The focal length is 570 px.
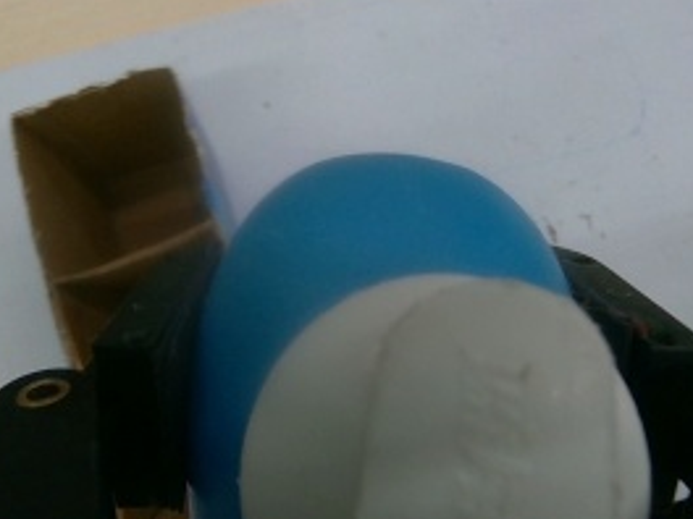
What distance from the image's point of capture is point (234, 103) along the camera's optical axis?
48.2 cm

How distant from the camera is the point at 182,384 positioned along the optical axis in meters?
0.079

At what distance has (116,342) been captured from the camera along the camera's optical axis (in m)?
0.071

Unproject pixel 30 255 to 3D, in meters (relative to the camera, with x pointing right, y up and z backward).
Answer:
(-0.265, 0.003, -0.459)

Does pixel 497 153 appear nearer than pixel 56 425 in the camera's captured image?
No

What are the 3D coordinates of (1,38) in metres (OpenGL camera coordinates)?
(-0.310, 0.199, -0.483)

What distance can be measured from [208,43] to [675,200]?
42.9 cm

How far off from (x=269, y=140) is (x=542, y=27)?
264 mm

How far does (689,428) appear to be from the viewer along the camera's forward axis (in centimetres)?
7.6

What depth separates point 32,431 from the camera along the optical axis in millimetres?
61

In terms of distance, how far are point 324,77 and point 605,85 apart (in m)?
0.248

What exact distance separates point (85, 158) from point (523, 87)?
0.368 meters

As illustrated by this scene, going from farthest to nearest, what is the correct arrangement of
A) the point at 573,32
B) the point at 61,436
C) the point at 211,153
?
the point at 573,32 → the point at 211,153 → the point at 61,436

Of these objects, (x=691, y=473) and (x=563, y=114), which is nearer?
(x=691, y=473)

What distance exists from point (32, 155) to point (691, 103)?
1.745 ft

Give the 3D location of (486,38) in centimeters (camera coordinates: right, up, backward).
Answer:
(12.4, 19.7, -50.5)

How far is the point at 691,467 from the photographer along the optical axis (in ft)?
0.246

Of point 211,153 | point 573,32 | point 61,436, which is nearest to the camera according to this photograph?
point 61,436

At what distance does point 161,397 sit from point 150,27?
0.502m

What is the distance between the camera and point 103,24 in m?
0.492

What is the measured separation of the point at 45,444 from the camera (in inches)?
2.36

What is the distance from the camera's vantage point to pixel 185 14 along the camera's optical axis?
1.632 ft

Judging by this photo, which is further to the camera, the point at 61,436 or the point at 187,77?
the point at 187,77
